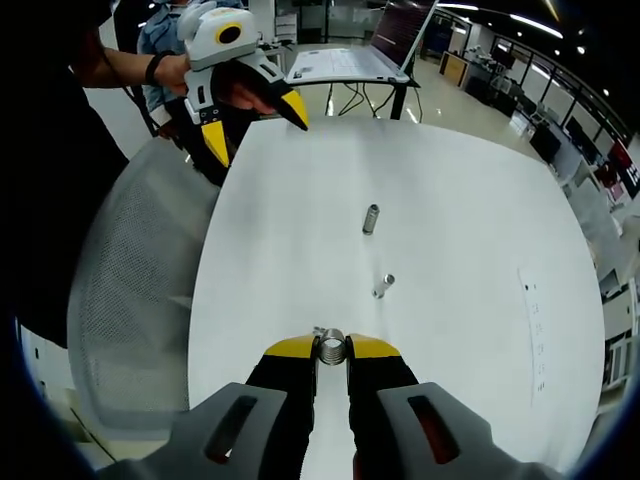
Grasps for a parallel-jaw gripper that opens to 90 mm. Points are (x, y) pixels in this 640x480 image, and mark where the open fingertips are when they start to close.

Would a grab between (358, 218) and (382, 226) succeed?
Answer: Yes

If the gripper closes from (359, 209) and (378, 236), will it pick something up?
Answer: Yes

